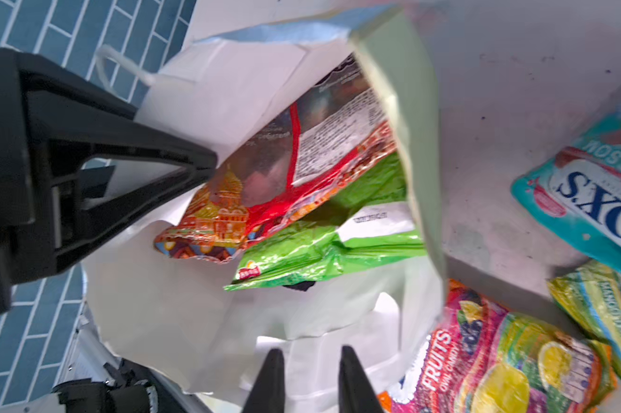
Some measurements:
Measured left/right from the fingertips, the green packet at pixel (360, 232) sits 0.03 m right.
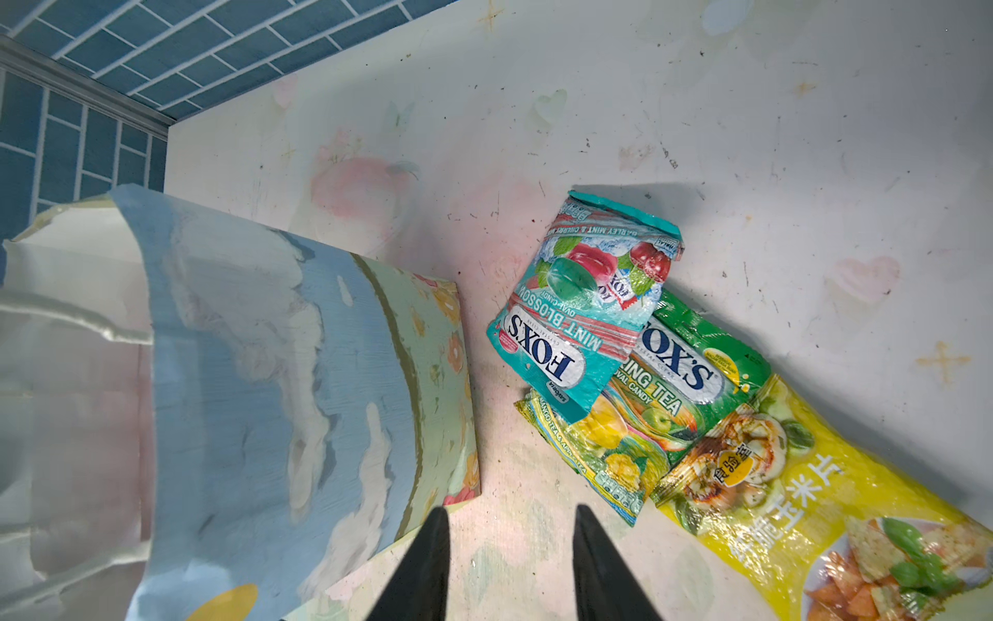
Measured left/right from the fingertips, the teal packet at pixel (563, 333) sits 0.05 m right.
